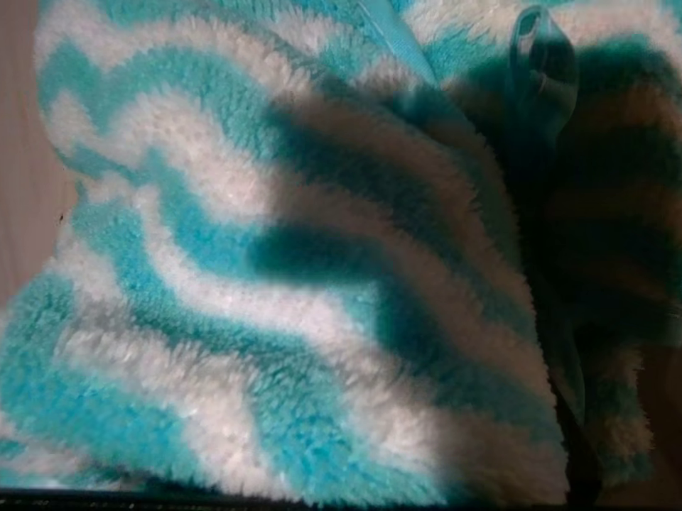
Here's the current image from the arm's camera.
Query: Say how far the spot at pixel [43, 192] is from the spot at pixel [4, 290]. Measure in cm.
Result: About 4.7cm.
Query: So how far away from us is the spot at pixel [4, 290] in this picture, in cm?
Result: About 18.2cm.
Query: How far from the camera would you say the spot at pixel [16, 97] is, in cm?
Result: About 16.4cm.
